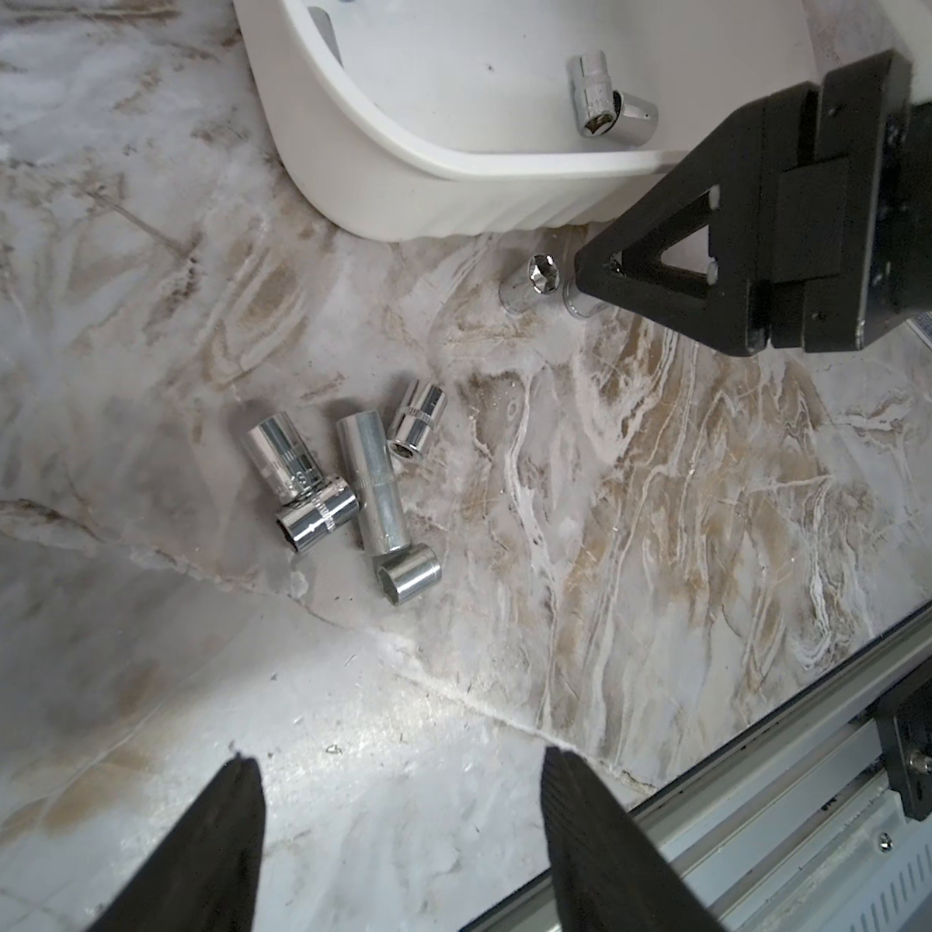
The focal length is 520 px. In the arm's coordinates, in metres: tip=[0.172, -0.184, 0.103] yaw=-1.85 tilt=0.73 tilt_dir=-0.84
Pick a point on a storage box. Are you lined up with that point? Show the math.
Storage box: at (363, 161)
Spot straight below the gripper: (288, 678)
Error right in the picture: about 0.006 m
Error up in the picture: about 0.143 m
Picture right, in the arm's axes = (cos(yaw), sin(yaw)) = (cos(-1.85), sin(-1.85)) = (-0.276, -0.961)
Picture up, in the arm's axes = (-sin(yaw), cos(yaw)) = (0.961, -0.276)
Move = error right * picture right + error up * picture up = 0.006 * (-0.276, -0.961) + 0.143 * (0.961, -0.276) = (0.136, -0.045) m
New position = tip + move = (0.172, -0.184) + (0.136, -0.045) = (0.308, -0.229) m
Distance to move = sqrt(0.136^2 + (-0.045)^2) = 0.143 m
Lined up (within 0.02 m)? 0.143 >= 0.02, so no
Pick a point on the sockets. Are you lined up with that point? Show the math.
Sockets: at (363, 492)
Spot straight below the gripper: (288, 678)
Error right in the picture: about 0.022 m
Error up in the picture: about 0.058 m
Picture right, in the arm's axes = (cos(yaw), sin(yaw)) = (cos(-1.85), sin(-1.85)) = (-0.276, -0.961)
Picture up, in the arm's axes = (-sin(yaw), cos(yaw)) = (0.961, -0.276)
Move = error right * picture right + error up * picture up = 0.022 * (-0.276, -0.961) + 0.058 * (0.961, -0.276) = (0.050, -0.037) m
New position = tip + move = (0.172, -0.184) + (0.050, -0.037) = (0.222, -0.221) m
Distance to move = sqrt(0.050^2 + (-0.037)^2) = 0.062 m
Lined up (within 0.02 m)? 0.062 >= 0.02, so no
